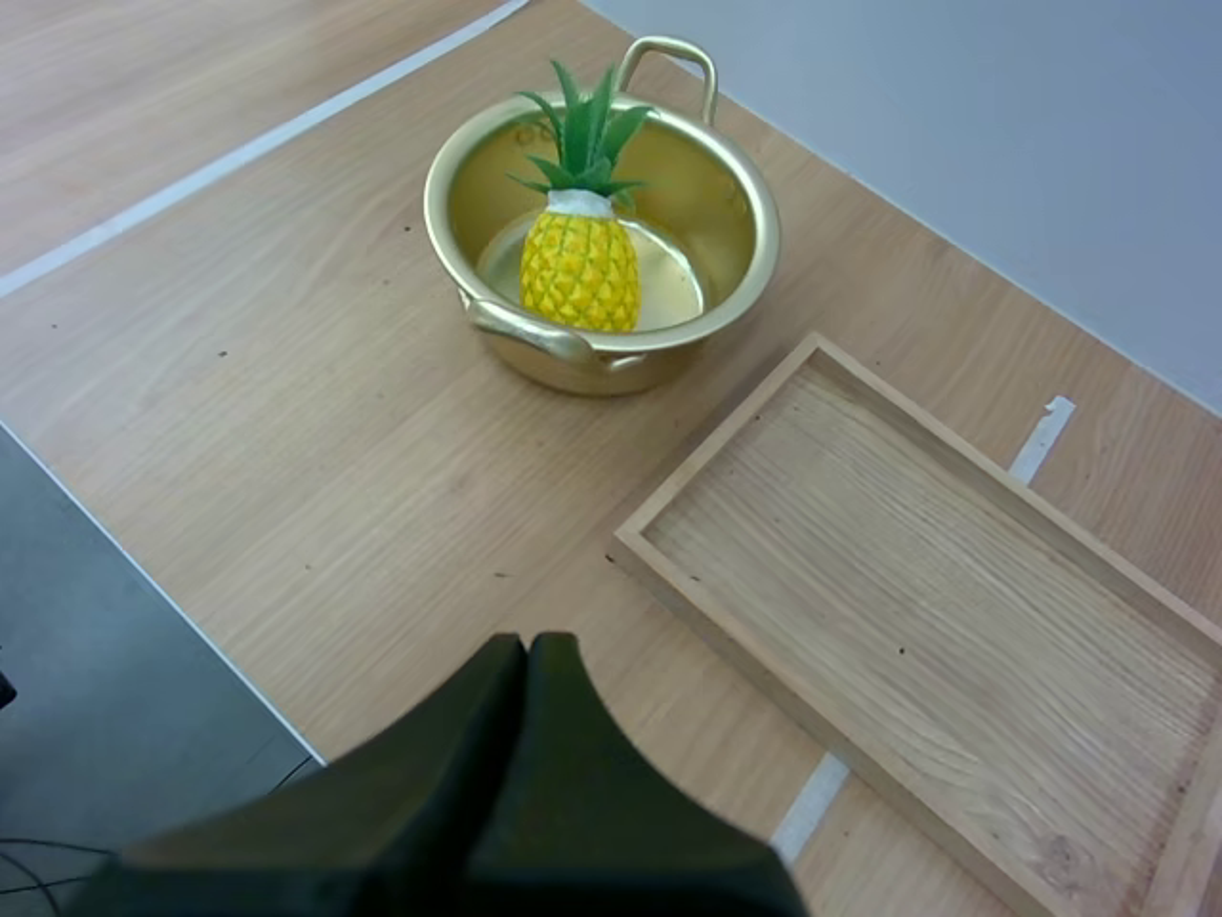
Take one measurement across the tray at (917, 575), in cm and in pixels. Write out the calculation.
Real size ≈ 25.3 cm
Edge pixels: (723, 429), (1182, 826)
Size in the image = sqrt((1182 - 723)^2 + (826 - 429)^2) = 607 px
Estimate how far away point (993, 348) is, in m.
0.428
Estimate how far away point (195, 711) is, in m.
0.966
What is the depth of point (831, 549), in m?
0.345
